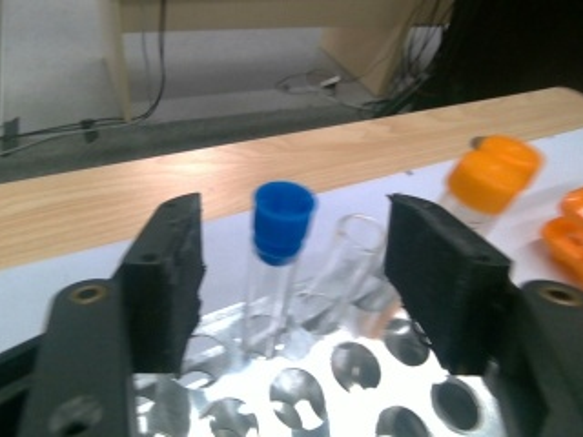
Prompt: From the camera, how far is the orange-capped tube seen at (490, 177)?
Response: 5.1 inches

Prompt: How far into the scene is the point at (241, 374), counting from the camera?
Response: 7.2 inches

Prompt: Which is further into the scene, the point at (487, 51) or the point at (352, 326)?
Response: The point at (487, 51)

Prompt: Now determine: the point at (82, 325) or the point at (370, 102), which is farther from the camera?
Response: The point at (370, 102)

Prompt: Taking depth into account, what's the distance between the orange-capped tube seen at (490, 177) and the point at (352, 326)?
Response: 4.1 inches

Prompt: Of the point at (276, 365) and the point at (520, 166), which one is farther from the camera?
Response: The point at (276, 365)

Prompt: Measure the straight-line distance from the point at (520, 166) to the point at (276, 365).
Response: 5.1 inches

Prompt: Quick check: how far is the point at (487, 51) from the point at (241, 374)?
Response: 57.3 inches

